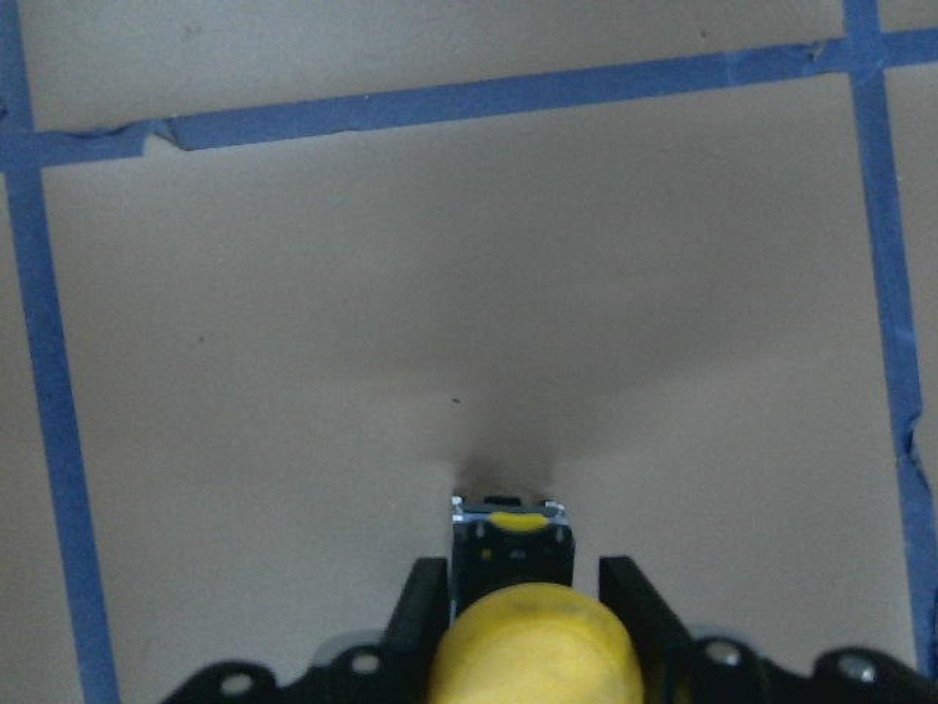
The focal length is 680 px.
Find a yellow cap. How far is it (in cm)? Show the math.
Position in the image: (532, 644)
Endpoints: (441, 643), (630, 643)
Apparent size = 630 - 441 = 189 px
Physical size ~ 3.4 cm
Depth = focal length * physical size / apparent size = 680 * 3.4 / 189 = 12.2 cm
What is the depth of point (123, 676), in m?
0.192
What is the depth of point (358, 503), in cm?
19.3
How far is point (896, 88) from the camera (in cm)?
19.4
